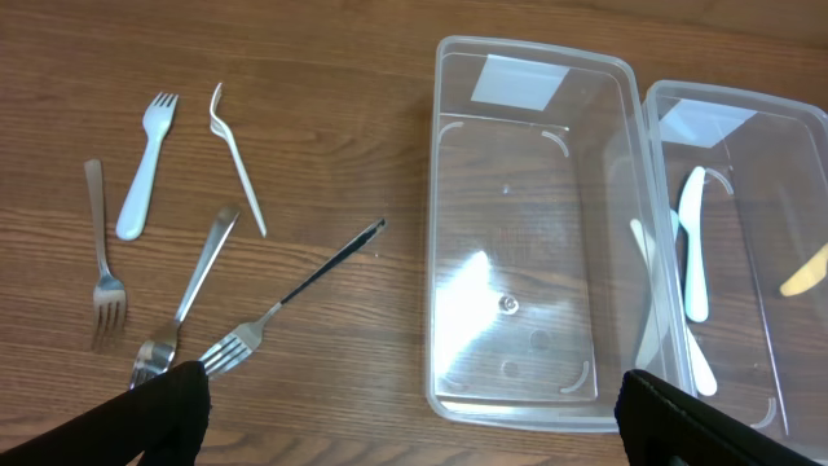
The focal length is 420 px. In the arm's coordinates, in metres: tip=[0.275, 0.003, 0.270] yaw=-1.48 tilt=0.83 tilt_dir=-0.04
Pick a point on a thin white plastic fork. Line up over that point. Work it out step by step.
Thin white plastic fork: pixel (220, 128)
Spot straight below the gripper: (367, 390)
Offset right in the picture ≈ -0.157 m
Offset up in the picture ≈ 0.241 m
Picture right, in the arm's axes = (cos(yaw), sin(yaw)) = (cos(-1.48), sin(-1.48)) = (0.091, -0.996)
Picture up, in the arm's axes = (-sin(yaw), cos(yaw)) = (0.996, 0.091)
Move = offset right × picture right + offset up × picture up = -0.157 × (0.091, -0.996) + 0.241 × (0.996, 0.091) = (0.226, 0.178) m
New position = tip + move = (0.275, 0.003) + (0.226, 0.178) = (0.501, 0.181) m
Length of the move = √(0.226² + 0.178²) = 0.288 m
Lined up already (within 0.02 m)? 0.288 ≥ 0.02, so no
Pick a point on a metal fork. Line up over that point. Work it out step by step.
Metal fork: pixel (239, 343)
Spot straight below the gripper: (367, 390)
Offset right in the picture ≈ -0.107 m
Offset up in the picture ≈ 0.035 m
Picture right, in the arm's axes = (cos(yaw), sin(yaw)) = (cos(-1.48), sin(-1.48)) = (0.091, -0.996)
Picture up, in the arm's axes = (-sin(yaw), cos(yaw)) = (0.996, 0.091)
Move = offset right × picture right + offset up × picture up = -0.107 × (0.091, -0.996) + 0.035 × (0.996, 0.091) = (0.025, 0.110) m
New position = tip + move = (0.275, 0.003) + (0.025, 0.110) = (0.300, 0.113) m
Length of the move = √(0.025² + 0.110²) = 0.113 m
Lined up already (within 0.02 m)? 0.113 ≥ 0.02, so no
